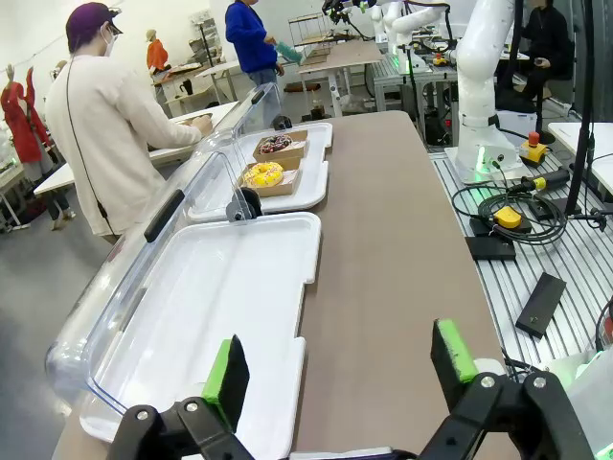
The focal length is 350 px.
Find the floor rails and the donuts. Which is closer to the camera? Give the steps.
Floor rails: at (500, 293), depth ≈ 59.8 cm
Donuts: at (261, 173), depth ≈ 79.4 cm
Depths: 59.8 < 79.4
Answer: floor rails
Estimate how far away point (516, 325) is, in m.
0.527
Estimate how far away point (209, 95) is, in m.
4.169
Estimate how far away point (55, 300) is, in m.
2.178
